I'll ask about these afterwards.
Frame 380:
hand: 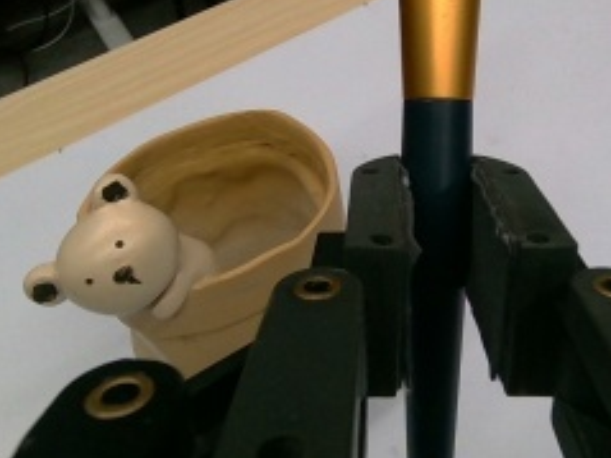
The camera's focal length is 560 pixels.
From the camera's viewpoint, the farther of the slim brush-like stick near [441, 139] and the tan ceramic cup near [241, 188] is the tan ceramic cup.
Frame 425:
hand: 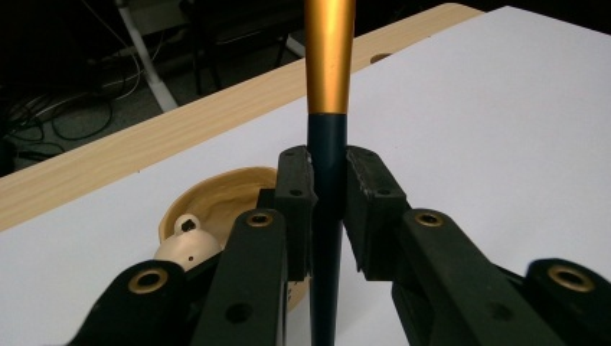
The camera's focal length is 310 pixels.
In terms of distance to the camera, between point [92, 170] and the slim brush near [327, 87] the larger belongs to point [92, 170].
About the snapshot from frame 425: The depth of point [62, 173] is 322mm.
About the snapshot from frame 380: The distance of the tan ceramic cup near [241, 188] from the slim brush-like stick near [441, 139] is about 135mm.
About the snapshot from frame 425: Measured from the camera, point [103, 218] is 258mm away.
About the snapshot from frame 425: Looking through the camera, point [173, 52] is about 1705mm away.
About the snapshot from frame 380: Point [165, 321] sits 156mm from the camera.
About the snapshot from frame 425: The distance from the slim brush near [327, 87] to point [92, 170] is 329mm.
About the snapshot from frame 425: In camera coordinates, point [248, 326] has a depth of 47mm.
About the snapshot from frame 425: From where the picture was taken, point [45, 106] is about 1477mm away.
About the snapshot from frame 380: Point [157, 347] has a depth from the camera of 173mm.
